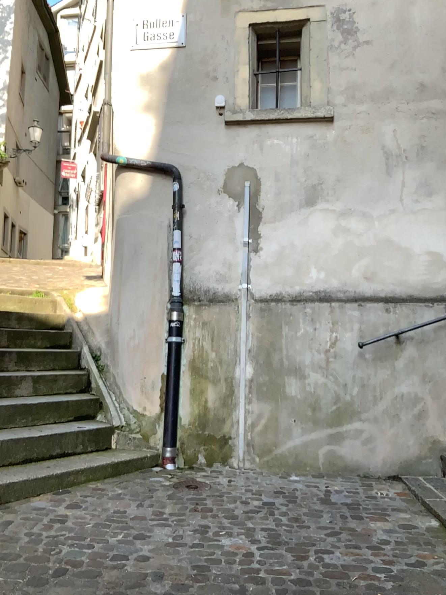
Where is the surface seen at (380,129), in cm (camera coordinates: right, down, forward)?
(131, -139, 449)

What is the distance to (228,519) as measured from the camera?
300 cm

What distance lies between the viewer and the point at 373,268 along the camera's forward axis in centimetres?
432

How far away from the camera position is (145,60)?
4.85 meters

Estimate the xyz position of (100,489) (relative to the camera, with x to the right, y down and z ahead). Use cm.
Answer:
(-78, 122, 347)

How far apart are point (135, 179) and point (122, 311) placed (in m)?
1.17

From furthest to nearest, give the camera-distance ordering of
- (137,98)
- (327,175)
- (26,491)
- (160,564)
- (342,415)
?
(137,98)
(327,175)
(342,415)
(26,491)
(160,564)

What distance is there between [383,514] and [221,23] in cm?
408

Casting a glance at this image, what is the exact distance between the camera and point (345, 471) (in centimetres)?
397

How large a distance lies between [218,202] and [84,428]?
6.87 feet

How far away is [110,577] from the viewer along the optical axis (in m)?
2.33

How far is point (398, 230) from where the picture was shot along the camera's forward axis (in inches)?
172

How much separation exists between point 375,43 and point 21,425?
13.6 ft

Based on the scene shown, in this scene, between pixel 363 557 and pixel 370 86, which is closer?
pixel 363 557

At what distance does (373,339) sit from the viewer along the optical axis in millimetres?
4181

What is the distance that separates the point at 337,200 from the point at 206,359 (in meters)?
1.69

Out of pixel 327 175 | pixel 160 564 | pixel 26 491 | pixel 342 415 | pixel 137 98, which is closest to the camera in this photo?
pixel 160 564

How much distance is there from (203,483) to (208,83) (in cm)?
327

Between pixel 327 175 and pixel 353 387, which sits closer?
pixel 353 387

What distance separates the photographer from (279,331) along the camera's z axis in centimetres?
428

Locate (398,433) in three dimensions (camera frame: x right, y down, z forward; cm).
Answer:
(129, 100, 401)

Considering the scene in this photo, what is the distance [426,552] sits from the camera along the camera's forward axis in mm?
2622

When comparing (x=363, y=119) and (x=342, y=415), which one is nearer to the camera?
(x=342, y=415)
